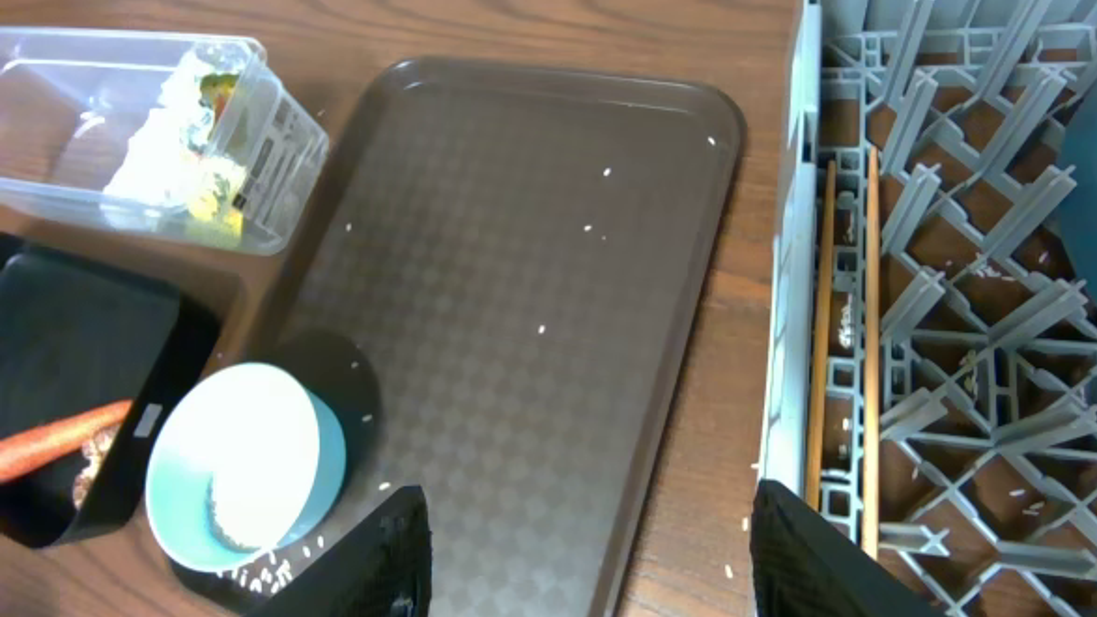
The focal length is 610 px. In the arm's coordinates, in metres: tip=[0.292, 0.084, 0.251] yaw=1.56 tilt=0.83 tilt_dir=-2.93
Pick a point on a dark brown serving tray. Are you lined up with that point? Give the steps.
Dark brown serving tray: pixel (526, 186)
Spot straight below the gripper: (704, 543)
Gap right in the image ≈ -0.111 m
Gap up in the image ≈ 0.236 m
Image right, in the arm's axes = (cos(yaw), sin(yaw)) = (cos(1.56), sin(1.56)) = (0.011, 1.000)
Image up, in the arm's axes = (-sin(yaw), cos(yaw)) = (-1.000, 0.011)
Move = gap right × image right + gap up × image up = -0.111 × (0.011, 1.000) + 0.236 × (-1.000, 0.011) = (-0.237, -0.108) m
New position = tip + move = (0.292, 0.084) + (-0.237, -0.108) = (0.055, -0.024) m
Distance to move = √((-0.237)² + (-0.108)²) = 0.260 m
Lined up (within 0.02 m)? 0.260 ≥ 0.02, so no
